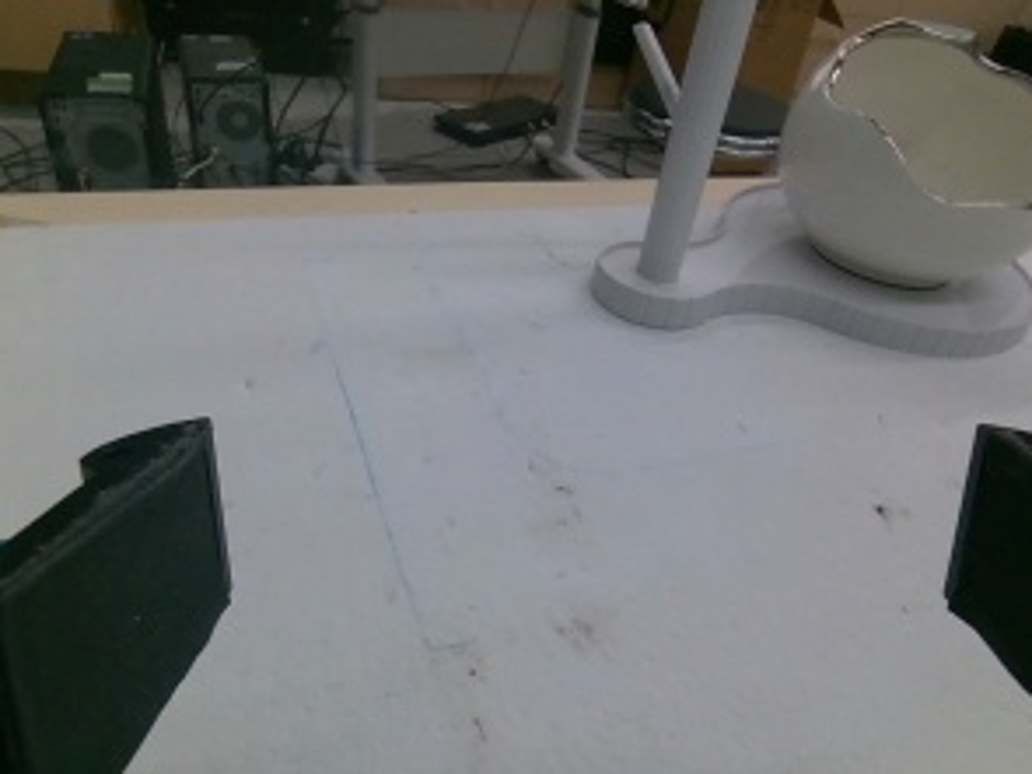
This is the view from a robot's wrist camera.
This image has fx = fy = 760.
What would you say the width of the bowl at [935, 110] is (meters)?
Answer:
About 0.12m across.
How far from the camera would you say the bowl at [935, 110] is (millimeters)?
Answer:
Roughly 398mm from the viewpoint.
